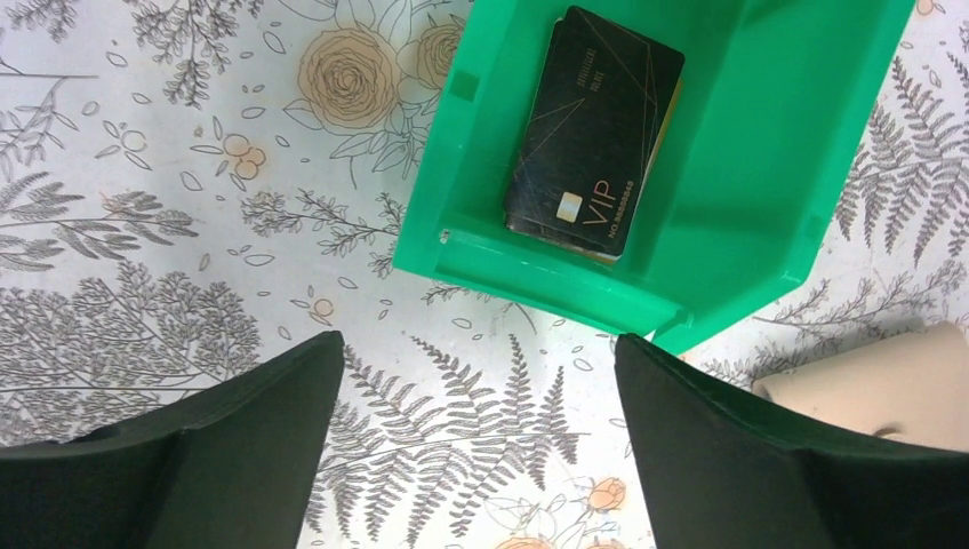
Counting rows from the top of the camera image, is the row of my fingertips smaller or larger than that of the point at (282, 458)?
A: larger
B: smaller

B: smaller

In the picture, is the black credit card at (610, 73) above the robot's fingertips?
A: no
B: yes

B: yes

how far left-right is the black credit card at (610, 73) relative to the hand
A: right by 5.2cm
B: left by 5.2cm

A: right by 5.2cm

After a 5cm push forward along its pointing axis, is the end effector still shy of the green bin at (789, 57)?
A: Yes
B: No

A: Yes

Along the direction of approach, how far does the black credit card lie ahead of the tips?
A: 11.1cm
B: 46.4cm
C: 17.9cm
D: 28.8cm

A: 11.1cm

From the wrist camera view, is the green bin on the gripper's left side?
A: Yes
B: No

B: No

